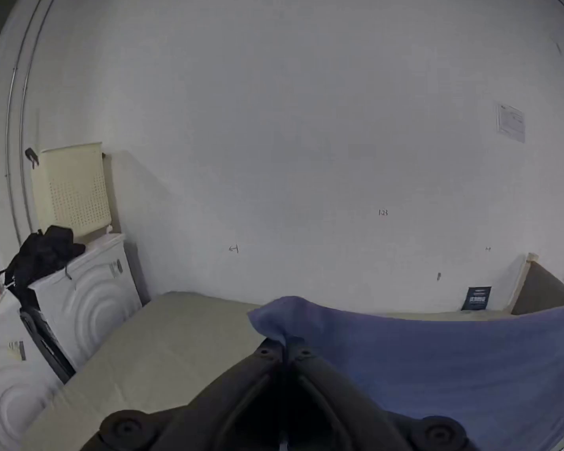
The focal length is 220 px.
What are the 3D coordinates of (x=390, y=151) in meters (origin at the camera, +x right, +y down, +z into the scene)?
(0.414, -0.295, 0.776)

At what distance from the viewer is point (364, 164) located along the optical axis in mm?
808

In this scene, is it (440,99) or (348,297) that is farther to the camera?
(348,297)

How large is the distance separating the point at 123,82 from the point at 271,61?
0.818 metres

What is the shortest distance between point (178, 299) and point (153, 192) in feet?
1.801

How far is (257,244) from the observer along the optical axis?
969mm

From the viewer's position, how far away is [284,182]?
87.8cm

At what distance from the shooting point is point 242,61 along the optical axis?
0.761 m

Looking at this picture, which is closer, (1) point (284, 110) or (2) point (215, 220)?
(1) point (284, 110)

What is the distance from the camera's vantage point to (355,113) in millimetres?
759

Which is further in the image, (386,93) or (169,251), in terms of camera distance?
(169,251)

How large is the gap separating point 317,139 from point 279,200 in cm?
28.4

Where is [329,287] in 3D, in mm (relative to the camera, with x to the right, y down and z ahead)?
(212, 278, 967)

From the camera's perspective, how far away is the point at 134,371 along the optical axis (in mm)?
558

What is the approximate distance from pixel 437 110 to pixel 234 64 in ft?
2.744

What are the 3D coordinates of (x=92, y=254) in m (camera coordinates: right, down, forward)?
(-0.850, 0.107, 0.764)

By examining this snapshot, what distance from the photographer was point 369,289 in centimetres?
93.9

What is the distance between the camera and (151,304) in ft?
3.095

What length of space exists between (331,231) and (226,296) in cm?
61.4

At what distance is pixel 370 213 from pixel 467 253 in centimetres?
54.9

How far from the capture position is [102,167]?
0.916 m
